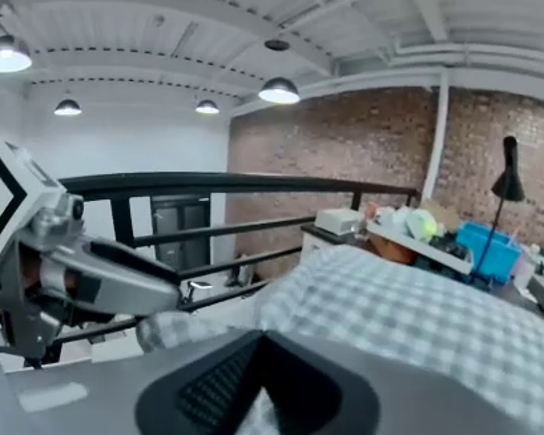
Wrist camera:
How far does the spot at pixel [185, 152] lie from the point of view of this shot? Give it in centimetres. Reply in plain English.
The distance between the camera and the spot at pixel [185, 152] comes out to 555 cm.
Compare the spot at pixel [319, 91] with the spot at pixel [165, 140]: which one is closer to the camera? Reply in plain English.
Between the spot at pixel [319, 91] and the spot at pixel [165, 140], the one that comes first in depth is the spot at pixel [319, 91].
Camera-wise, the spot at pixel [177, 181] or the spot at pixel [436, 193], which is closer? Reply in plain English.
Comparing the spot at pixel [177, 181] and the spot at pixel [436, 193], the smaller distance from the camera belongs to the spot at pixel [177, 181].
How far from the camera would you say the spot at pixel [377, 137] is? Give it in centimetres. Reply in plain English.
Looking through the camera, the spot at pixel [377, 137] is about 272 cm away.
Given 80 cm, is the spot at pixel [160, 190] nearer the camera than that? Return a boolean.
True
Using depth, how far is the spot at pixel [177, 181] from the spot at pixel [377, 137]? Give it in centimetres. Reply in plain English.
The 3D distance between the spot at pixel [177, 181] and the spot at pixel [377, 137] comes to 302 cm.
